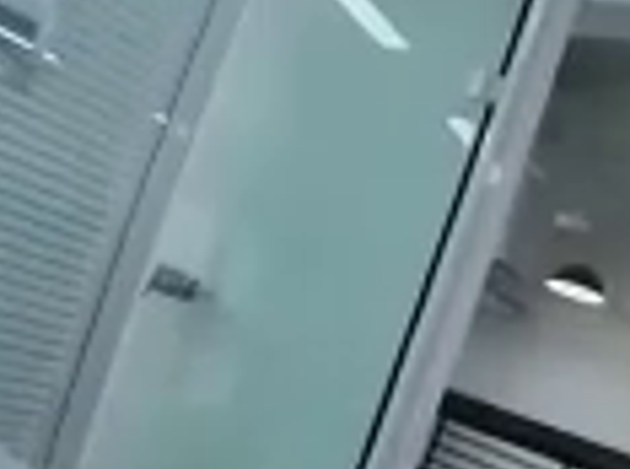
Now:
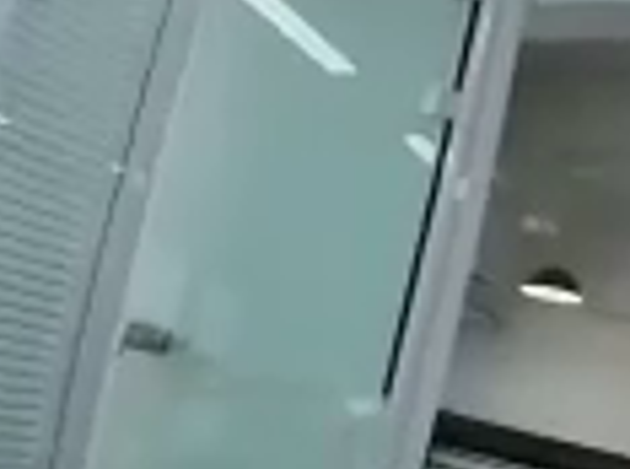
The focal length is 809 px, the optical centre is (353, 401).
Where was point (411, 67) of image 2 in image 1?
[460, 49]
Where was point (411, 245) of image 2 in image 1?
[439, 223]
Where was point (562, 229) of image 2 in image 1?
[593, 227]
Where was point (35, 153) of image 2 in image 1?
[89, 88]
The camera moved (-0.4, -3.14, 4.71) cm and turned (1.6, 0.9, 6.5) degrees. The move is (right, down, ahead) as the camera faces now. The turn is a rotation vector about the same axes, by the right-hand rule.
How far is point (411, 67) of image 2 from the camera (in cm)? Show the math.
Same point in image 1: (460, 49)
Lens distortion: too large to triangulate
Depth by eye ≈ 190.8 cm
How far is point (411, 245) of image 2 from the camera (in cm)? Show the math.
Same point in image 1: (439, 223)
Lens distortion: small
Corrected for the turn = (439, 223) rotated by (-1.6, -0.9, -6.5) degrees = (406, 239)
Disparity in y = 239 - 245 = -6 px, too small to triangulate
Depth by eye ≈ 199.1 cm
